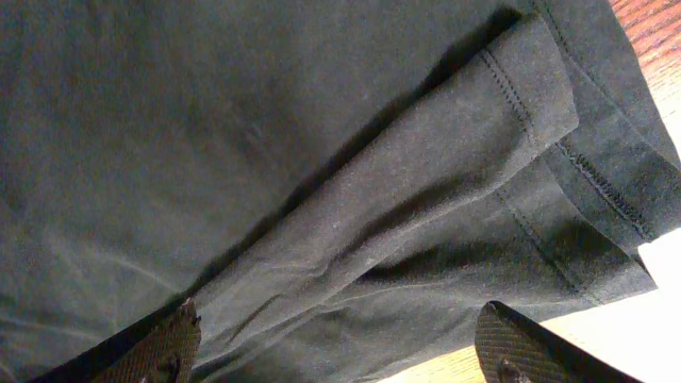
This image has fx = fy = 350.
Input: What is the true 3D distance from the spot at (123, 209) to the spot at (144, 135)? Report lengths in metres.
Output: Approximately 0.056 metres.
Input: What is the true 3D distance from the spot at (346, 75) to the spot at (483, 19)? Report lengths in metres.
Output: Approximately 0.066 metres.
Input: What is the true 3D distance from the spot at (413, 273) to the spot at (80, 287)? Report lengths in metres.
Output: Approximately 0.250 metres.
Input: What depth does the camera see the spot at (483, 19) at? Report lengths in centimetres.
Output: Estimated at 15.1 centimetres.
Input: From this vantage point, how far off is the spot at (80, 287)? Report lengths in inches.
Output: 10.2 inches, roughly.
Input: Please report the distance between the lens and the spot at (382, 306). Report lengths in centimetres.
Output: The depth is 19.9 centimetres.
